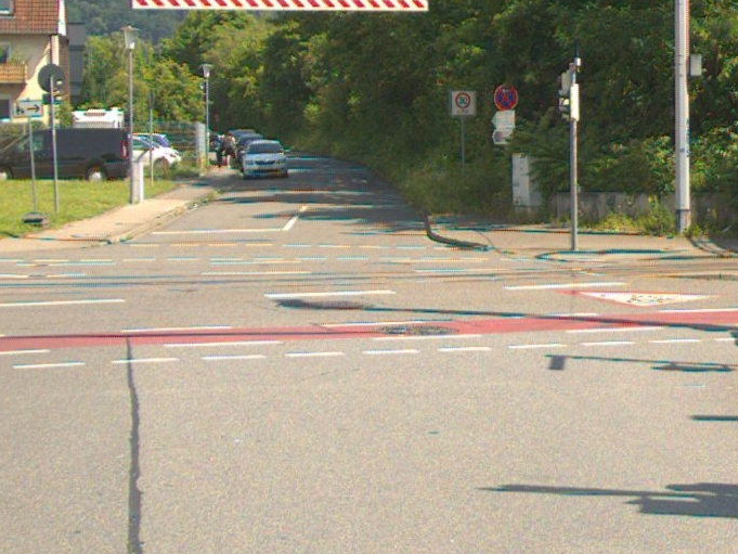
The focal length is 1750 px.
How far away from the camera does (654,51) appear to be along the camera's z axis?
116 feet

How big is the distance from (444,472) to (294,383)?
378 centimetres

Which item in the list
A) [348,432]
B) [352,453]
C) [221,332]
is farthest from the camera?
[221,332]

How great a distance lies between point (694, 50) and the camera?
3700 cm

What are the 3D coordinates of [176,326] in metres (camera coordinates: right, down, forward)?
(-1.77, 0.44, 16.76)

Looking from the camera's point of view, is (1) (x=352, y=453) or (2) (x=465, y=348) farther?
(2) (x=465, y=348)

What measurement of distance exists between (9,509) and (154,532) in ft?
2.86

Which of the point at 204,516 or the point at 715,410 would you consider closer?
the point at 204,516

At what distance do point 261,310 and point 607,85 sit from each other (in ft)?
68.4

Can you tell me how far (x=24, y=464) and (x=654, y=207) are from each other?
27.3m

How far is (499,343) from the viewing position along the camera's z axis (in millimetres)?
15702

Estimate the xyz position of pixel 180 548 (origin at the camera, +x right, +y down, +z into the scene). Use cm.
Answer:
(-75, 105, 738)

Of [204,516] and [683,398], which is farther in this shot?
[683,398]

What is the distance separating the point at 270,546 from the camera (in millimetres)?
7355

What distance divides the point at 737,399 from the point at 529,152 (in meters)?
25.8

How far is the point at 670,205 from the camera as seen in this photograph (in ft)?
116

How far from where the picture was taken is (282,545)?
7.28m

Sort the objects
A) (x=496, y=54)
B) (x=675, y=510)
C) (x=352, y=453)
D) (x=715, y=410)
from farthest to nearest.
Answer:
(x=496, y=54) → (x=715, y=410) → (x=352, y=453) → (x=675, y=510)

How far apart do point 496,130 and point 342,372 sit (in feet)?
93.2

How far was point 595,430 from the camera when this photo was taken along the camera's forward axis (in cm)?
1060

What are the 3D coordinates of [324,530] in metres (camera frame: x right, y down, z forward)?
(-0.18, 1.04, 7.69)

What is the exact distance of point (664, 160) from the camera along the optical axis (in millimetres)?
35524

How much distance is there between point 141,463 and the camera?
31.0 feet
